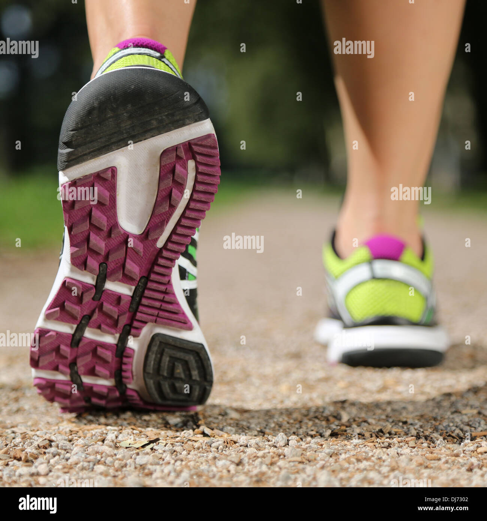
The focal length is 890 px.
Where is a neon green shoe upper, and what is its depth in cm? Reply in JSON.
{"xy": [380, 283], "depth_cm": 69.5}
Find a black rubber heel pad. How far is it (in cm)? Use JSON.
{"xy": [125, 112], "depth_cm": 51.3}
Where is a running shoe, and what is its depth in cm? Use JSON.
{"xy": [129, 241], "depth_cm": 52.9}
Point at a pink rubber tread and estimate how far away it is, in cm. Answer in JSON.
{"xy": [126, 270], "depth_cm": 53.1}
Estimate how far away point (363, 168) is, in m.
0.739
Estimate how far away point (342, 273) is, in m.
0.731
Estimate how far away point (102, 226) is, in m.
0.524
